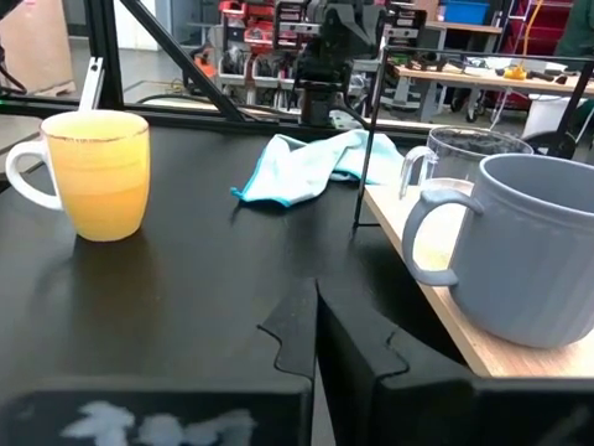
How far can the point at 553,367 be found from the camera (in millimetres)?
225

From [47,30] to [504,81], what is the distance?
358.1 centimetres

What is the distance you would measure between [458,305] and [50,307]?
28.1 centimetres

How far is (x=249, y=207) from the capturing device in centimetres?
44.9

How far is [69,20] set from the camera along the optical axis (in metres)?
3.743

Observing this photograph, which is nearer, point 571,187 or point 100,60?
point 571,187

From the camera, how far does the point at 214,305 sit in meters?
0.305

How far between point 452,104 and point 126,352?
4.039m

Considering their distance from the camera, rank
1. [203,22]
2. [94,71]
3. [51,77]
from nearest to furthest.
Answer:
[94,71], [51,77], [203,22]

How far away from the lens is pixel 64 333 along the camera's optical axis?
0.862 feet

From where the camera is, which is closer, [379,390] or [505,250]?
[379,390]

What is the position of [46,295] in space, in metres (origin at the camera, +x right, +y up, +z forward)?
(-0.190, -0.055, 0.293)

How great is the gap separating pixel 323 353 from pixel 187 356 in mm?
195

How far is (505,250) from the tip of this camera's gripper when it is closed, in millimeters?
145

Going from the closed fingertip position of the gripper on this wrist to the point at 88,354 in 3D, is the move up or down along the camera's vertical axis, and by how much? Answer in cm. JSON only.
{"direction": "down", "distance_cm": 6.6}

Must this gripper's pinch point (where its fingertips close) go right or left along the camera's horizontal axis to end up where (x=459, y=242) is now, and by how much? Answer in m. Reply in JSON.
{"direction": "right", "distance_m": 0.091}

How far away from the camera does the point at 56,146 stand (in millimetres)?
302

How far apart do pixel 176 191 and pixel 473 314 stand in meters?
0.345

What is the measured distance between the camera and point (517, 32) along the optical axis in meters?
3.592

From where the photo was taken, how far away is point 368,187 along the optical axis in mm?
416

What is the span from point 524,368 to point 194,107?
65.1 centimetres

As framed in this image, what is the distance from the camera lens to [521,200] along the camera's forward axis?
199 mm

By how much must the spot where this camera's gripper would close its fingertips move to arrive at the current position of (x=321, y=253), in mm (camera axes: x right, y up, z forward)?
(18, -9, 274)

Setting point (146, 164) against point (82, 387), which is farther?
point (146, 164)

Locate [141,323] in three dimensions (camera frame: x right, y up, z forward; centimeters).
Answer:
(-11.1, -7.2, 27.9)

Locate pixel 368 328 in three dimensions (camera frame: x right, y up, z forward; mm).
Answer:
(13, -19, 74)

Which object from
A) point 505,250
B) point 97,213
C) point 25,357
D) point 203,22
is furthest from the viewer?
point 203,22
